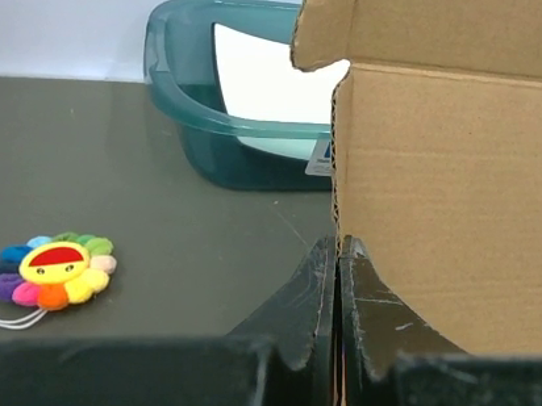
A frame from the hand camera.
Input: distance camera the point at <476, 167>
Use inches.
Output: I'd estimate 7.2 in.
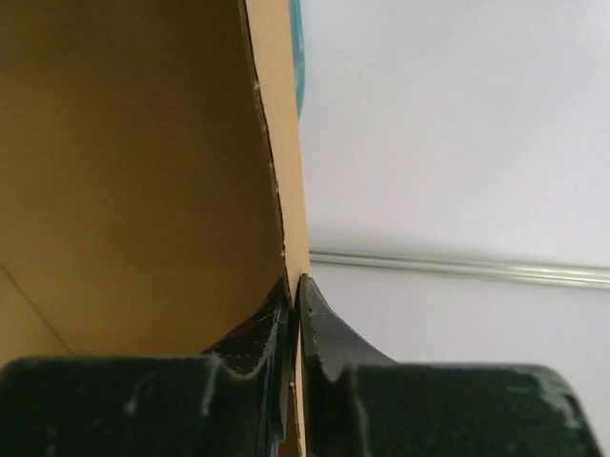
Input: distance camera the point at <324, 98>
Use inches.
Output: I'd estimate 23.5 in.
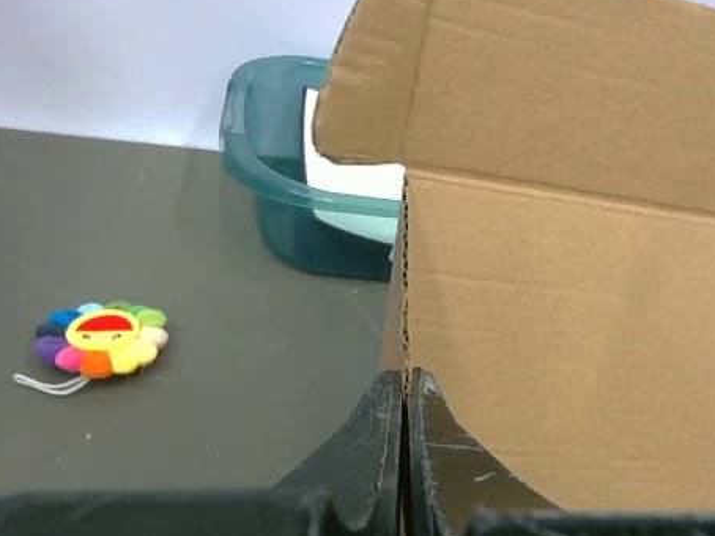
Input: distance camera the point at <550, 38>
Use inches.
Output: I'd estimate 6.5 in.
